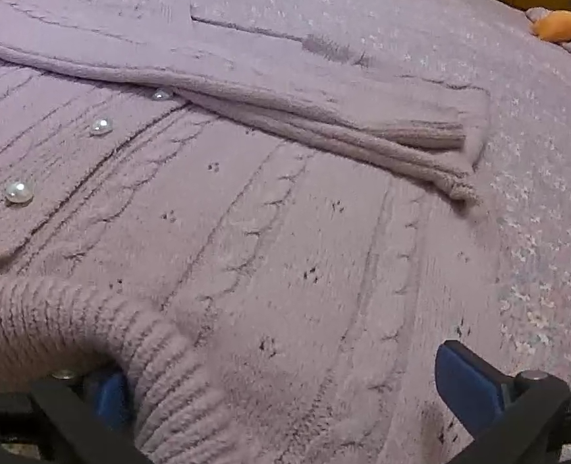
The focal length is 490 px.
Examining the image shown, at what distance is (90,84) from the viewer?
0.966 feet

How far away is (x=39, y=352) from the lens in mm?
110

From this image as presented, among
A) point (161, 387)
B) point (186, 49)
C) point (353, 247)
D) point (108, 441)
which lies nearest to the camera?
point (108, 441)

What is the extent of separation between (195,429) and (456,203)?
0.233 metres

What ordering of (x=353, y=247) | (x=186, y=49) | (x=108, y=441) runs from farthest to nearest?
1. (x=186, y=49)
2. (x=353, y=247)
3. (x=108, y=441)

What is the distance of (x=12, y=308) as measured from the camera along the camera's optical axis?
109mm

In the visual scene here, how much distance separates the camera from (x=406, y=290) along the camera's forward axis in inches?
8.57

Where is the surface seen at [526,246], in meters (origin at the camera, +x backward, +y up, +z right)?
(-0.276, -0.008, 0.147)

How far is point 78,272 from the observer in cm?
18.0

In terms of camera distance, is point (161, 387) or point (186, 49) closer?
point (161, 387)

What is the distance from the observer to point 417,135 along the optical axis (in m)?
0.332

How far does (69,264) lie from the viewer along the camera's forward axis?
182mm

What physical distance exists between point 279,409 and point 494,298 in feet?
0.434

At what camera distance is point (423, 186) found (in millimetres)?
299

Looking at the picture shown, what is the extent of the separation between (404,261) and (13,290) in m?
0.178

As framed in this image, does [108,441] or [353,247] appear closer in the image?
[108,441]

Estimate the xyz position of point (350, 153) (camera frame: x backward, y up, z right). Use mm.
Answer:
(-311, 51, 41)

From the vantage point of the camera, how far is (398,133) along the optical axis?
32.9 cm

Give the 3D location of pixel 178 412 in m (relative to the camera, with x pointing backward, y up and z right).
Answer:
(-0.107, -0.042, -0.025)

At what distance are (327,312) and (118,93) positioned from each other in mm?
199

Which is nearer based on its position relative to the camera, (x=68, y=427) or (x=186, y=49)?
(x=68, y=427)

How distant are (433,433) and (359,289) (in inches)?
2.88

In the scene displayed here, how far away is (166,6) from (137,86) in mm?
216
